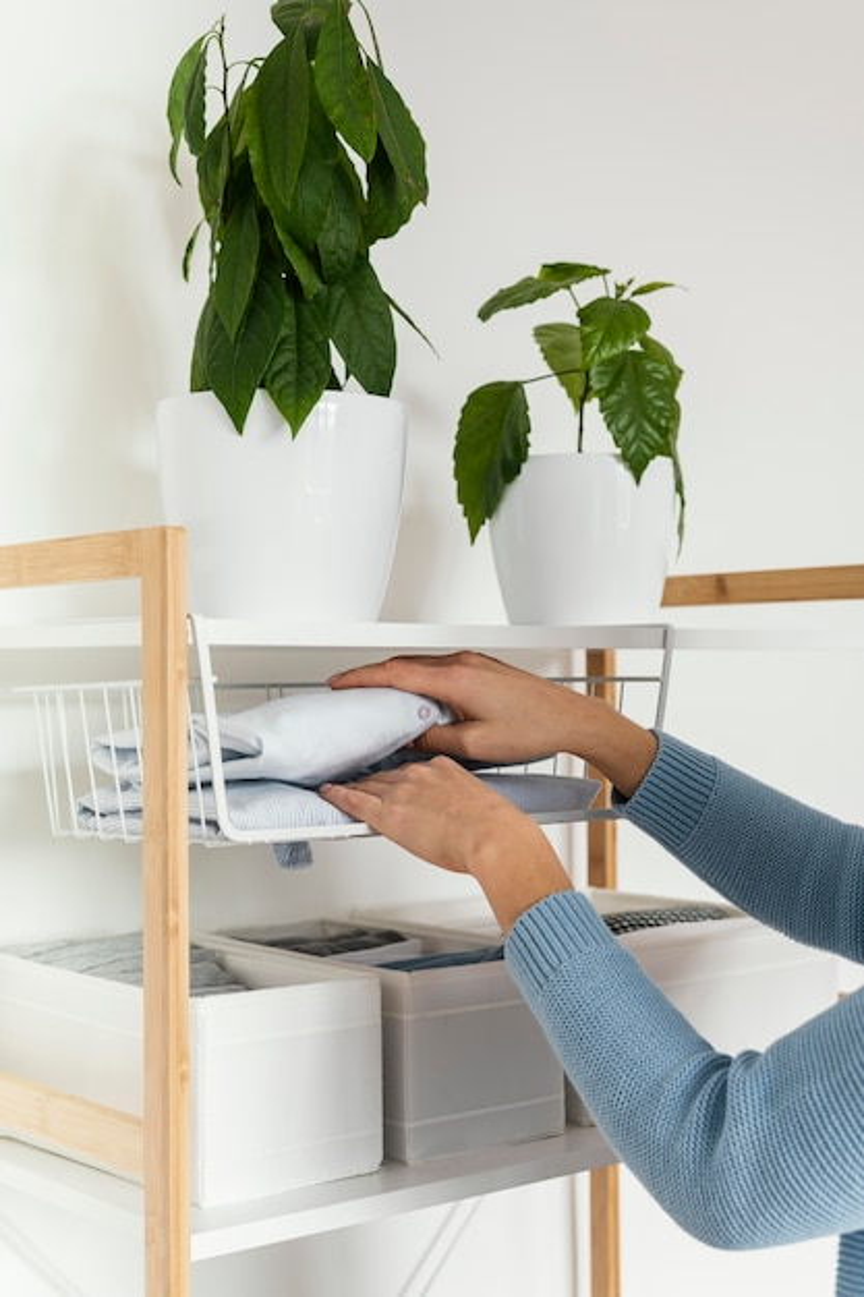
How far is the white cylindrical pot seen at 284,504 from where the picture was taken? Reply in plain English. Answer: The picture puts the white cylindrical pot seen at 284,504 at a depth of 1.86 m.
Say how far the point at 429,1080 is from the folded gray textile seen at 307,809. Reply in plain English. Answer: The 3D distance between the point at 429,1080 and the folded gray textile seen at 307,809 comes to 0.25 m.
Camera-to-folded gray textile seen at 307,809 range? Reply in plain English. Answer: Along the camera's viewing axis, the folded gray textile seen at 307,809 is 1.79 m out.
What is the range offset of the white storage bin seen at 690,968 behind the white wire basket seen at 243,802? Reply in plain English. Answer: Behind the white wire basket seen at 243,802, at a greater camera distance, sits the white storage bin seen at 690,968, by 0.31 m.
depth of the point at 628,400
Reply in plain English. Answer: The point at 628,400 is at a depth of 2.00 m.
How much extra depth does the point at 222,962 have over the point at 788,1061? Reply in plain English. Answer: Relative to the camera, the point at 222,962 is deeper than the point at 788,1061 by 0.40 m.
